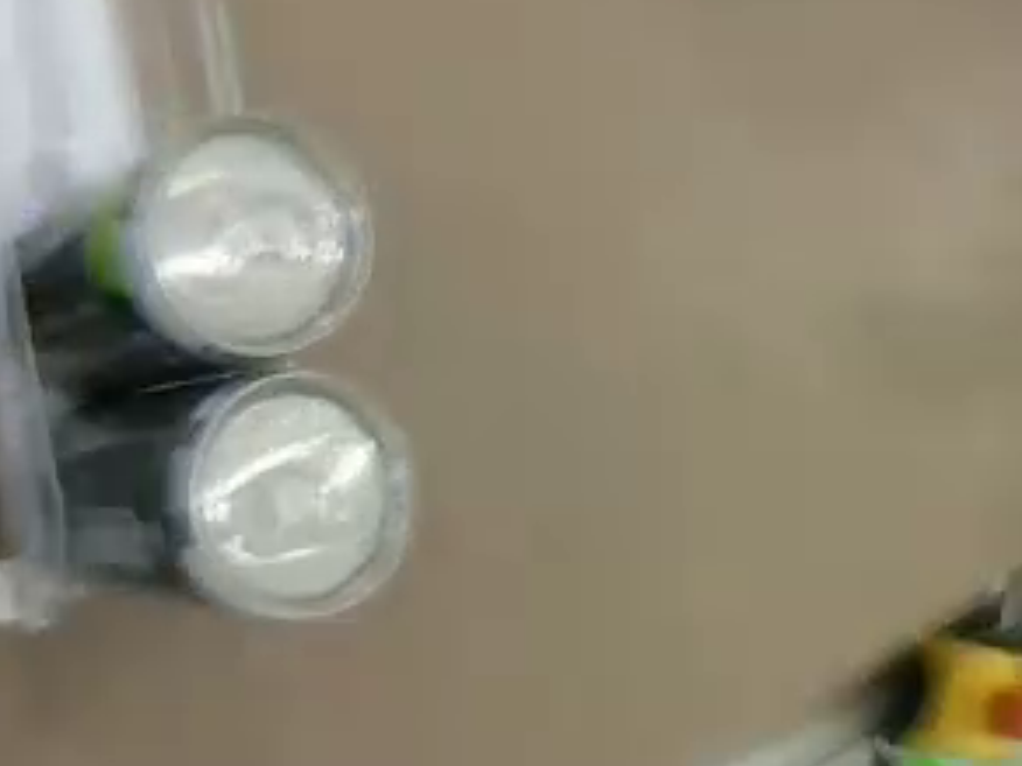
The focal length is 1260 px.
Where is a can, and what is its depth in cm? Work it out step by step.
Pixel: (239, 491)
Endpoints: (234, 379), (234, 606)
Apparent span = 606 - 379 = 227 px
Actual span ≈ 4.9 cm
Distance = focal length · actual span / apparent span = 1260 · 4.9 / 227 = 27.2 cm
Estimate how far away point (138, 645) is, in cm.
39.8
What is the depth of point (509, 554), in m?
0.479
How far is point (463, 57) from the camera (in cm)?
47.8
